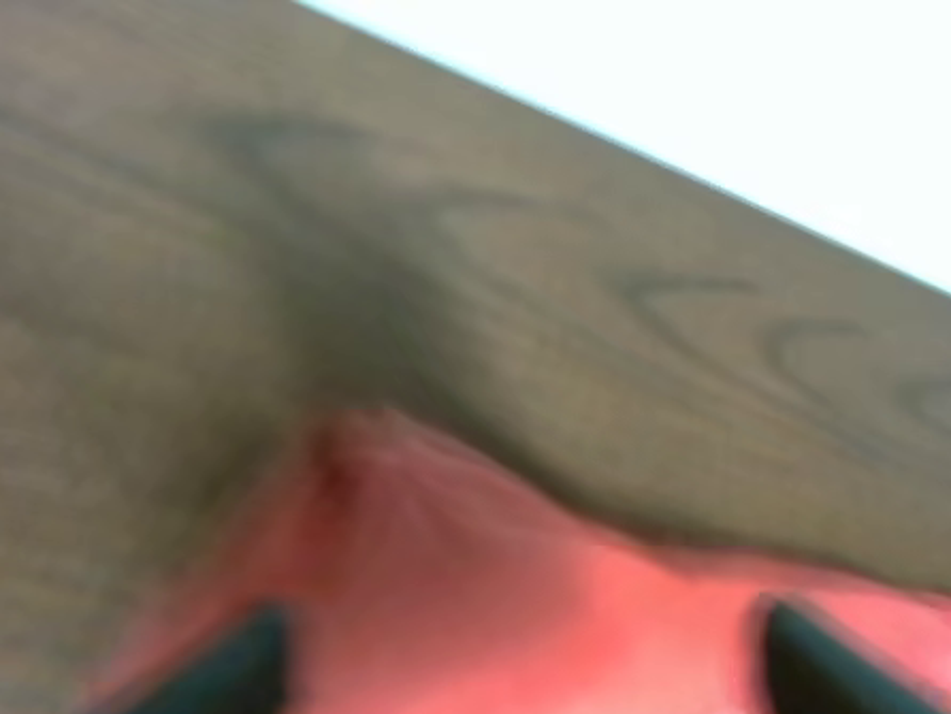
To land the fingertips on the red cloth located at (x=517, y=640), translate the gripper 0 cm to the left, 11 cm down and 11 cm forward.
